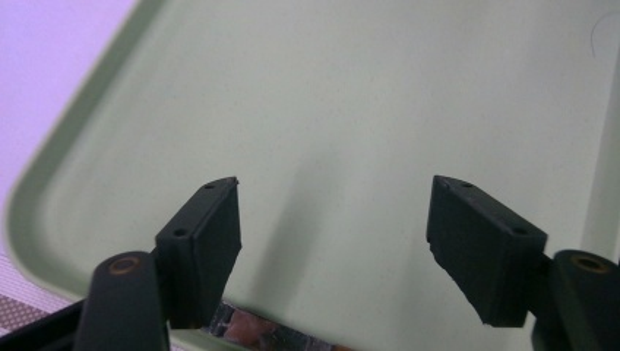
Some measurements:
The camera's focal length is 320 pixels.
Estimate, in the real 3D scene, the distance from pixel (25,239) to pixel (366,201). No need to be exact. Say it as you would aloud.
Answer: Sixteen centimetres.
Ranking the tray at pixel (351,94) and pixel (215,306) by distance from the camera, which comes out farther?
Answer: The tray at pixel (351,94).
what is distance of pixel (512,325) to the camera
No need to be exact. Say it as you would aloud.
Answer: Seven centimetres.
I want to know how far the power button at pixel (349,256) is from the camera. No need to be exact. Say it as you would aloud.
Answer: Not in this picture.
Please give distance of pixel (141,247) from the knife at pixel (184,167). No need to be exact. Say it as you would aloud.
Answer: No knife visible.
